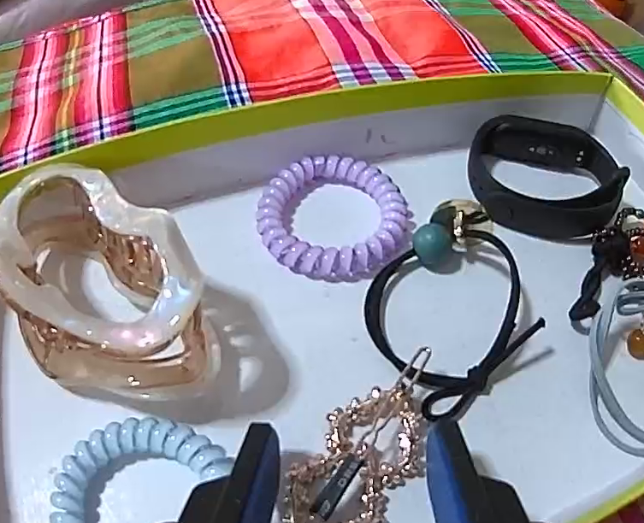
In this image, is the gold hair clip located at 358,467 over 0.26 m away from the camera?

Nope.

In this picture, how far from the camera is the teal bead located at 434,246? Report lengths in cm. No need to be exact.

16

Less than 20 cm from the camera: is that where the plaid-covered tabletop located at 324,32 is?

Nope.

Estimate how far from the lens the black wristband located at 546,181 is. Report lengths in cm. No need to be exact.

20

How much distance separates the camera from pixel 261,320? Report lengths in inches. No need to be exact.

6

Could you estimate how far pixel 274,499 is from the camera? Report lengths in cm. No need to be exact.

10

